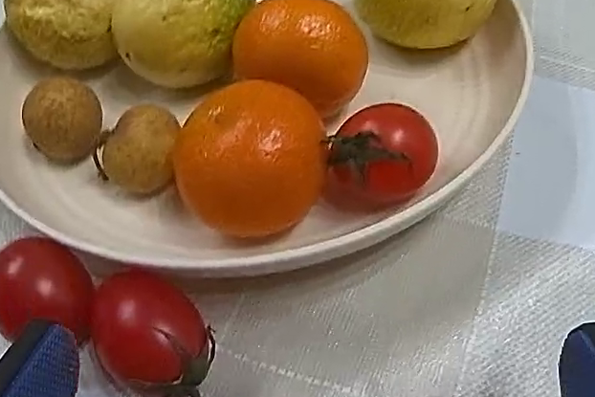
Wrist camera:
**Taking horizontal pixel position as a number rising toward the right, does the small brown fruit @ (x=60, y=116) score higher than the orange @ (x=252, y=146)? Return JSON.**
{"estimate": "no"}

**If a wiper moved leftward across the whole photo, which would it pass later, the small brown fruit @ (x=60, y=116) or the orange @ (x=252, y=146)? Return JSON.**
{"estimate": "the small brown fruit"}

